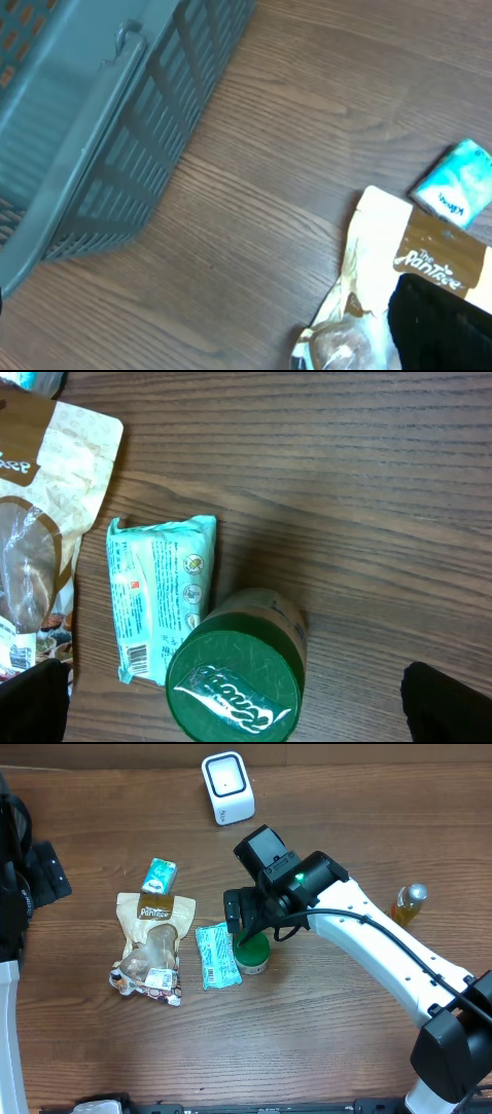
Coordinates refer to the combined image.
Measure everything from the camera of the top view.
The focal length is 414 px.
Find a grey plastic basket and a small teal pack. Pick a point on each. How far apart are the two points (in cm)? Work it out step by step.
Grey plastic basket: pixel (11, 81), depth: about 49.4 cm
Small teal pack: pixel (465, 182), depth: about 37.6 cm
Gap in the image plane: about 48.0 cm
Depth gap = 49.4 - 37.6 = 11.8 cm
Distance = sqrt(gap in the image plane^2 + depth gap^2) = sqrt(48.0^2 + 11.8^2) = 49.4 cm
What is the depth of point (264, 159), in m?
0.45
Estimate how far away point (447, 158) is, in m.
0.39
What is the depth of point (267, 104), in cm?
46.5
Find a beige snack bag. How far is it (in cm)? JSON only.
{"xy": [375, 236], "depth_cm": 36.7}
